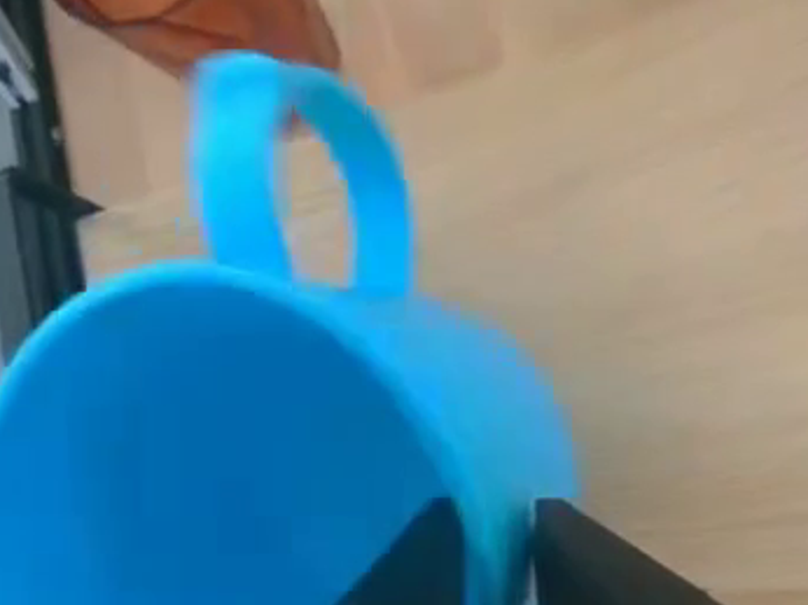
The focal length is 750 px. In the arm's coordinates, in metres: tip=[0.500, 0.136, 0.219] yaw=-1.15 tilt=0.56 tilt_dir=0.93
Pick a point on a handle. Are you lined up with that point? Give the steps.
Handle: pixel (251, 87)
Spot straight below the gripper: (511, 543)
Error right in the image ≈ -0.034 m
Error up in the image ≈ 0.066 m
Image right, in the arm's axes = (cos(yaw), sin(yaw)) = (cos(-1.15), sin(-1.15)) = (0.408, -0.913)
Image up, in the arm's axes = (-sin(yaw), cos(yaw)) = (0.913, 0.408)
Move = error right · image right + error up · image up = -0.034 · (0.408, -0.913) + 0.066 · (0.913, 0.408) = (0.046, 0.058) m
Target = tip + move = (0.500, 0.136) + (0.046, 0.058) = (0.546, 0.194) m
Length of the move = √(0.046² + 0.058²) = 0.074 m
Lined up (within 0.02 m)? 0.074 ≥ 0.02, so no
